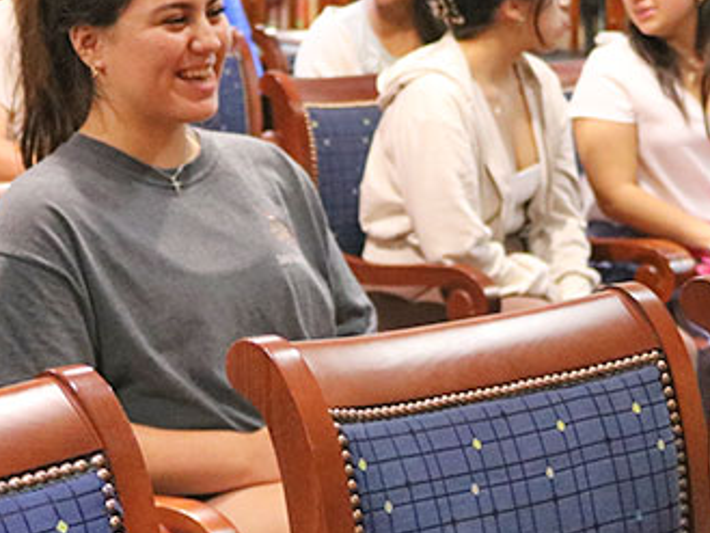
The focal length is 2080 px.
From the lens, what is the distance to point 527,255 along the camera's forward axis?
4.14 meters

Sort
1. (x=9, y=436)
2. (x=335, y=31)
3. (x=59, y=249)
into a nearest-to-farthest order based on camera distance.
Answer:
(x=9, y=436) → (x=59, y=249) → (x=335, y=31)

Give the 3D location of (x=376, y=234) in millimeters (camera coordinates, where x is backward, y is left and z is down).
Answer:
(-4040, -42, -63)

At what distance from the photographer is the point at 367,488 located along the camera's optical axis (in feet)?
5.42

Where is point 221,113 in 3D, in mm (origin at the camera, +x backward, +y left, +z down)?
(-4686, 301, -345)

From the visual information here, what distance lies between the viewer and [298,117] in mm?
4100

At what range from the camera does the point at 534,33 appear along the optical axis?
4.17m

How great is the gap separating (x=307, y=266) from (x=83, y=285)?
0.33m

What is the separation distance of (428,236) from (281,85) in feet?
1.44

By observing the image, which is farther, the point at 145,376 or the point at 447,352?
the point at 145,376

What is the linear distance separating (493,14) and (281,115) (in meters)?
0.47

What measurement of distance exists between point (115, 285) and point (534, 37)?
1877mm

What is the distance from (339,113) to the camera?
4200 millimetres

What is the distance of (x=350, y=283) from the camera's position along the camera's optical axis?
276 cm

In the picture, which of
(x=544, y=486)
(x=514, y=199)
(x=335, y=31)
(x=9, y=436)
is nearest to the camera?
(x=9, y=436)

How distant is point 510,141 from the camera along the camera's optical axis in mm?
4182

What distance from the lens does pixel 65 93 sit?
8.82ft

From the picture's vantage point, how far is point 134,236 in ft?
8.23

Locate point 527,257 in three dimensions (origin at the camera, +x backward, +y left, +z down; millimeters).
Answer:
(-4116, -343, -17)

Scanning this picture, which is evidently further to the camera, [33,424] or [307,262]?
[307,262]

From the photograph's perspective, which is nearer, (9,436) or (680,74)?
(9,436)

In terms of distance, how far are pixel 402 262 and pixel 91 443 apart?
2.50 metres

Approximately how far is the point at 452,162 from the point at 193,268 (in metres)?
1.48
